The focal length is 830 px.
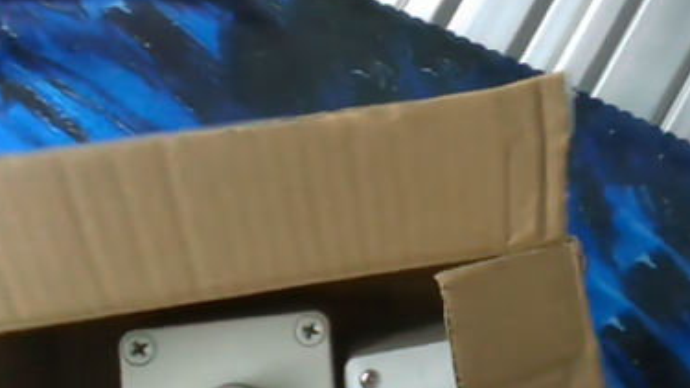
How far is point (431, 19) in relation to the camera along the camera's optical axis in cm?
40.7

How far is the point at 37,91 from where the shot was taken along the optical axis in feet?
1.335

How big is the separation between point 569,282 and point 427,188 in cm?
5.6

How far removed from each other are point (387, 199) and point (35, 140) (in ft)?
0.741

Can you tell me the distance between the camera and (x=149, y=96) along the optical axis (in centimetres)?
40.5

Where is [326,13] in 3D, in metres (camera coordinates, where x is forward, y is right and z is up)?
(0.402, -0.009, 0.087)

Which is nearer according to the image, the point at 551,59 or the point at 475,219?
the point at 475,219

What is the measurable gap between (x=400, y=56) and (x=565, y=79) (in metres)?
0.173

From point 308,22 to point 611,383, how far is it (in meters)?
0.227

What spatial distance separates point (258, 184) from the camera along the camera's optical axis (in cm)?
23.9

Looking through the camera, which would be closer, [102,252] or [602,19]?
[102,252]

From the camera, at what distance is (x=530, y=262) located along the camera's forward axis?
254 mm

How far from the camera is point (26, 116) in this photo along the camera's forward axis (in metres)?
0.408

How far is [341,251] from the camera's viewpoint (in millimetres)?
251

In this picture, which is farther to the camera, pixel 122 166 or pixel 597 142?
pixel 597 142

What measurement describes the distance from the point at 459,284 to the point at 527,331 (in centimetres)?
2.7

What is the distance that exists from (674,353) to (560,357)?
0.169m

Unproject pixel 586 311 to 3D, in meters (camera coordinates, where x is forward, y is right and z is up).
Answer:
(0.259, 0.076, -0.038)

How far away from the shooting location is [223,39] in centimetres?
40.1

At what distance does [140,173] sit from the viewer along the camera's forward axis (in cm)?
23.5

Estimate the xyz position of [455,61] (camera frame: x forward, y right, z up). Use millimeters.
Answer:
(403, 54, 65)
